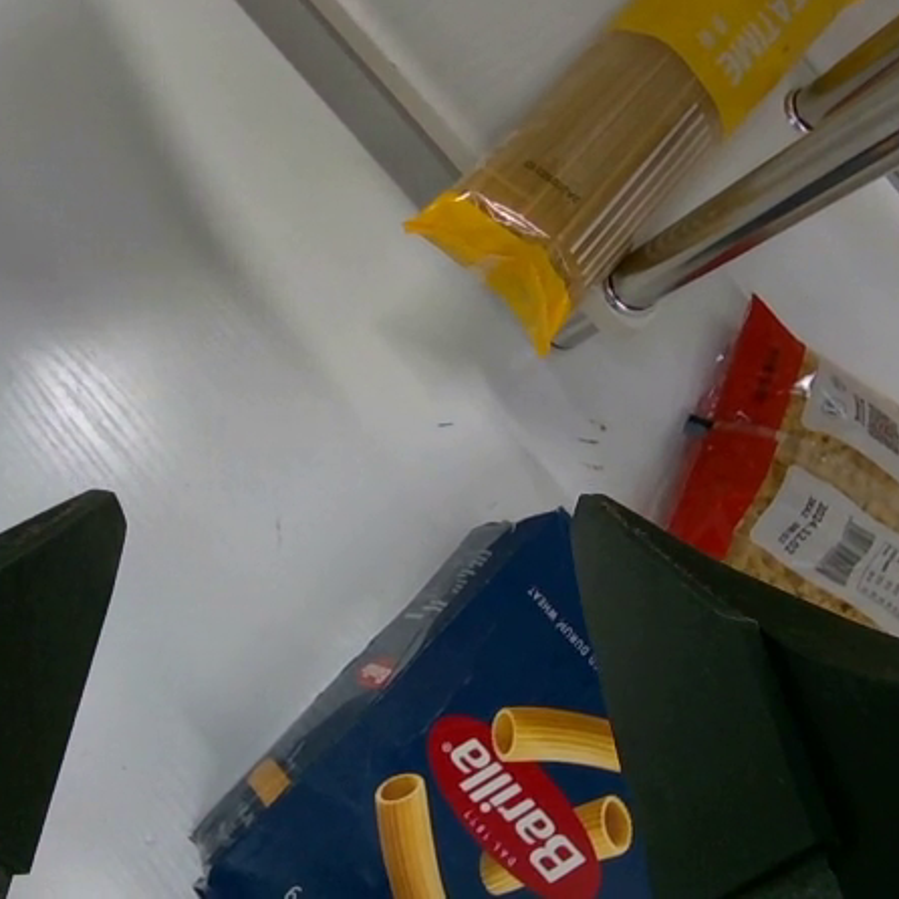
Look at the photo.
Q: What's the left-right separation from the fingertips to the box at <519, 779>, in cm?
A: From here, 6.1 centimetres to the right.
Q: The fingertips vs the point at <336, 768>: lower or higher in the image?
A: In the image, the fingertips appear higher than the point at <336, 768>.
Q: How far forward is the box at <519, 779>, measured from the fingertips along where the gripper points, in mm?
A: Roughly 5 millimetres.
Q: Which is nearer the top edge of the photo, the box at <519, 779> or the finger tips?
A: The finger tips are nearer the top of the photo than the box at <519, 779>.
